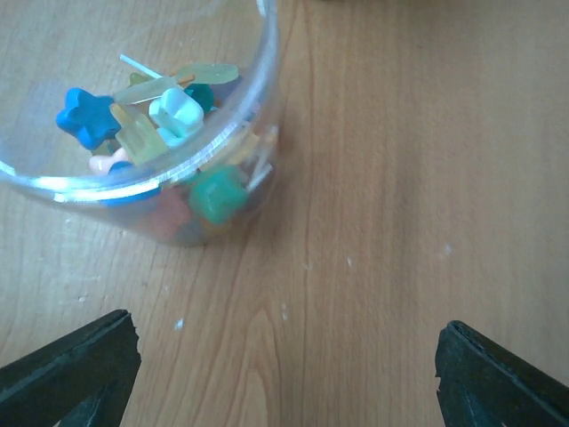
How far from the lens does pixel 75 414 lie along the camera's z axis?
78 mm

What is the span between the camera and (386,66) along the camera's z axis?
18.5 centimetres

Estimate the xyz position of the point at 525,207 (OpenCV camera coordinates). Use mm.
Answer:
(120, -3, 171)

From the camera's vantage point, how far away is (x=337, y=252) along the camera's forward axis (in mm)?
165

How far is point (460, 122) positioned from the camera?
17.9 cm

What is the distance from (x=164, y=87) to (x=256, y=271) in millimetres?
90

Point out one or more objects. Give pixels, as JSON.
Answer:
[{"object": "clear jar", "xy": [259, 133]}]

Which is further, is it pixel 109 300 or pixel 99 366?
pixel 109 300

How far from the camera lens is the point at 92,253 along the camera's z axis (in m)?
0.162

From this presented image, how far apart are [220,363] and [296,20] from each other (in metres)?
0.179

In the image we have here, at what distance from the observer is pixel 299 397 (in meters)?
0.152

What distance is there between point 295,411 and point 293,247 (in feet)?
0.235

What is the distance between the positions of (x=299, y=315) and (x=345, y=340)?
24mm

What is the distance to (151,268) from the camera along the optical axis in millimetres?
162

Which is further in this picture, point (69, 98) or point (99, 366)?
point (69, 98)

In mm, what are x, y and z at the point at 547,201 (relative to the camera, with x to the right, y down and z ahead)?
(131, -6, 172)

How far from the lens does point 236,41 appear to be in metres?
0.186

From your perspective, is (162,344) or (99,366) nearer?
(99,366)
